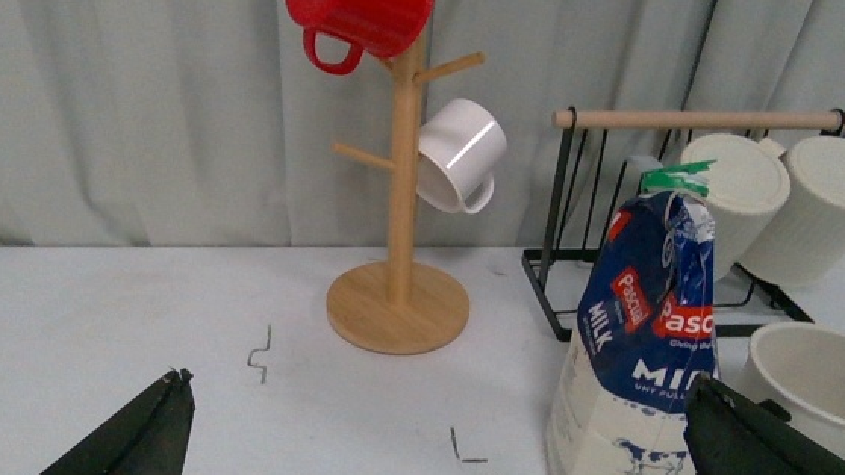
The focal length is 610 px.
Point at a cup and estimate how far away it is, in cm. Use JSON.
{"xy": [461, 142], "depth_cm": 47.0}
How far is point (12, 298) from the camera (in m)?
0.55
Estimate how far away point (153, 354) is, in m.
0.49
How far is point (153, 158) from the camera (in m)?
0.55
